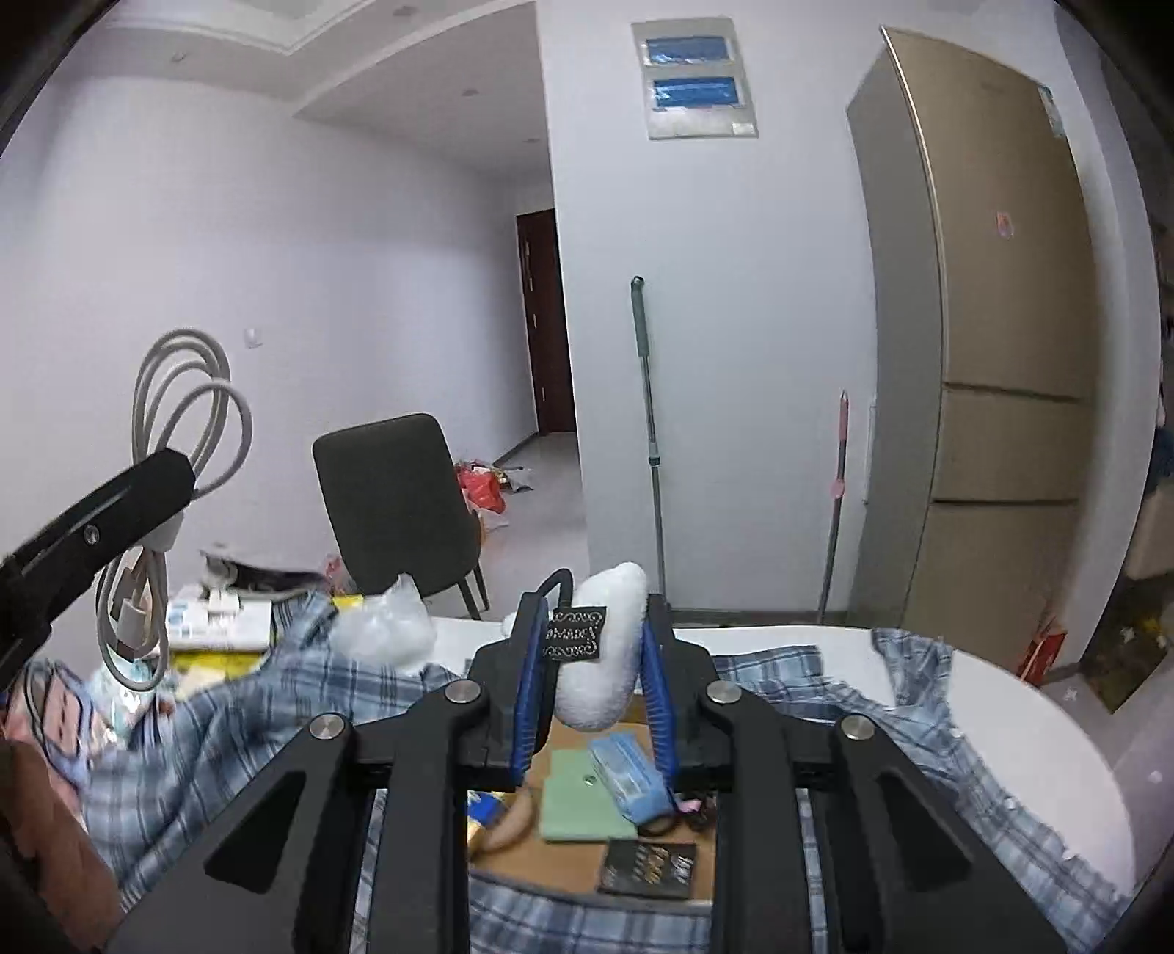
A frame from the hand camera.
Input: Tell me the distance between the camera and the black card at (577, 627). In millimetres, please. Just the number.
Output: 107
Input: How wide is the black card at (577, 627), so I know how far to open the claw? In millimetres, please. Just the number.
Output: 14
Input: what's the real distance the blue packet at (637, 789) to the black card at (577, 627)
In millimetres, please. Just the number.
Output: 244
